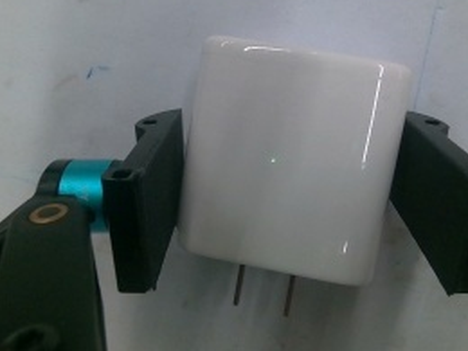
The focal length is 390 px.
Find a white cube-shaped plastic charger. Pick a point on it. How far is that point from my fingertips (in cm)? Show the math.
Where the fingertips would meet: pixel (285, 161), depth: about 11.4 cm
White cube-shaped plastic charger: pixel (296, 130), depth: about 8.0 cm
Ahead = object depth - fingertip depth = 8.0 - 11.4 = -3.4 cm
Right of the fingertips: about -0.1 cm
Down from the fingertips: about -0.8 cm
Total distance = sqrt(ahead^2 + right^2 + down^2) = sqrt((-3.4)^2 + (-0.1)^2 + (-0.8)^2) = 3.5 cm
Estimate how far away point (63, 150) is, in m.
0.117
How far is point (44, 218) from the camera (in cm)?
6.5
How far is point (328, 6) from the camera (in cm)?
10.6
